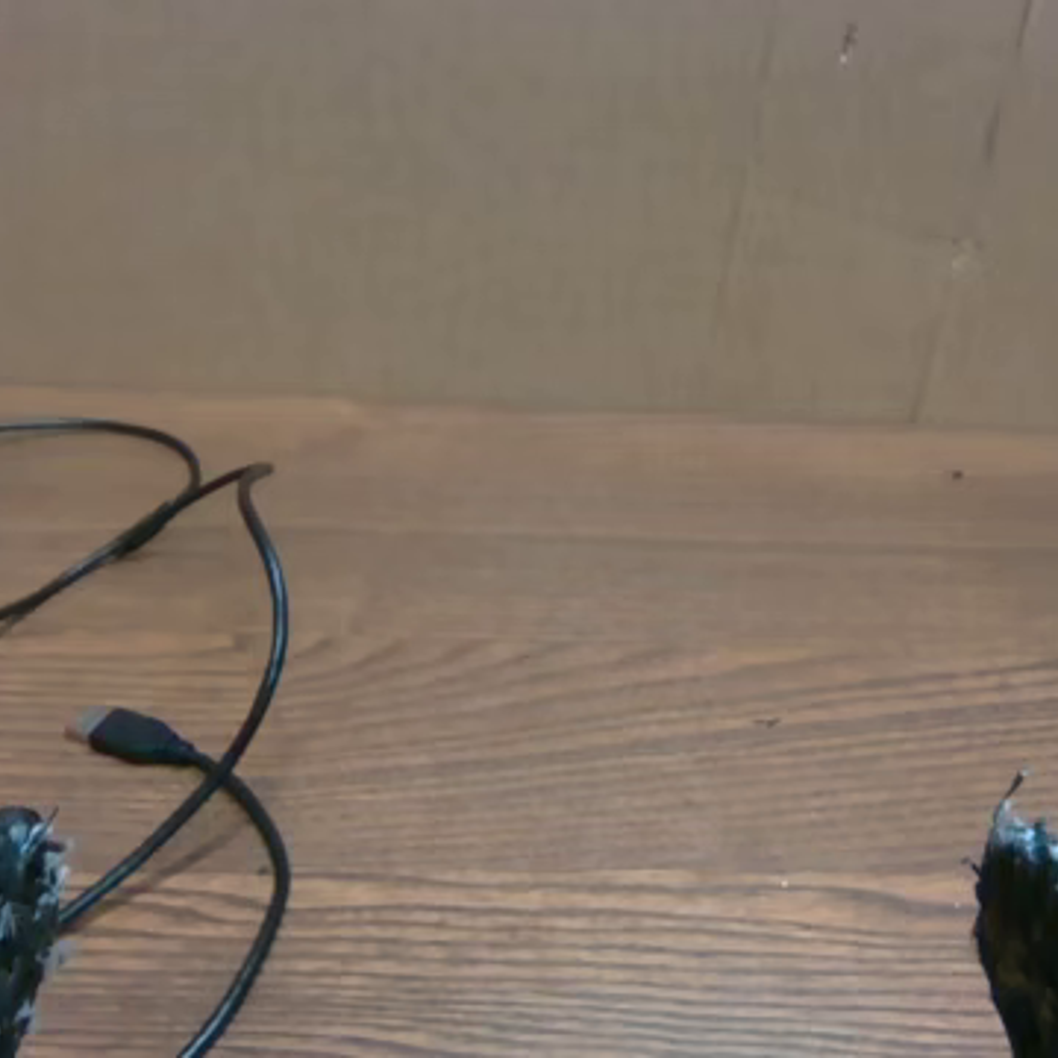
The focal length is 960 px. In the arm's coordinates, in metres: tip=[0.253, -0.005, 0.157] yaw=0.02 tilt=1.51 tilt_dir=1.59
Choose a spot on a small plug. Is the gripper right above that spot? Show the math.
Small plug: pixel (121, 733)
Where the gripper would land: below the image
Offset right in the image ≈ -0.131 m
Offset up in the image ≈ 0.187 m
Image right, in the arm's axes = (cos(yaw), sin(yaw)) = (cos(0.02), sin(0.02)) = (1.000, 0.020)
Image up, in the arm's axes = (-sin(yaw), cos(yaw)) = (-0.020, 1.000)
Move = offset right × image right + offset up × image up = -0.131 × (1.000, 0.020) + 0.187 × (-0.020, 1.000) = (-0.135, 0.184) m
Goal = tip + move = (0.253, -0.005) + (-0.135, 0.184) = (0.118, 0.179) m
Length of the move = √((-0.135)² + 0.184²) = 0.228 m
Lined up (within 0.02 m)? 0.228 ≥ 0.02, so no
